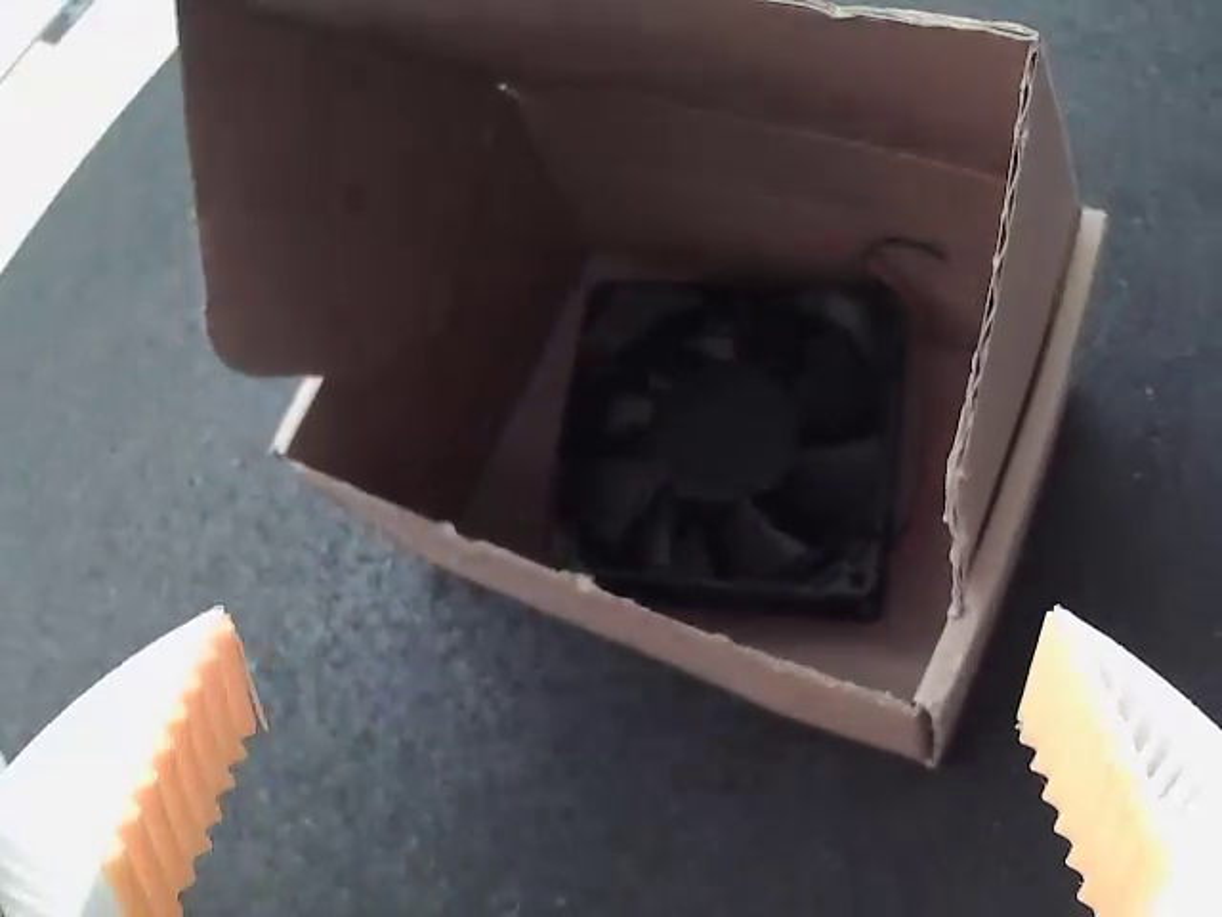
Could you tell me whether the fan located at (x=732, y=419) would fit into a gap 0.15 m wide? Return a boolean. True
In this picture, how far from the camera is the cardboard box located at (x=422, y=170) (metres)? Approximately 0.273 m.
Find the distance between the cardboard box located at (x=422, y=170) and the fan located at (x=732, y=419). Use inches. Close to 4.4 in.
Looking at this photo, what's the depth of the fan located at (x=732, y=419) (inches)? About 11.5 in.
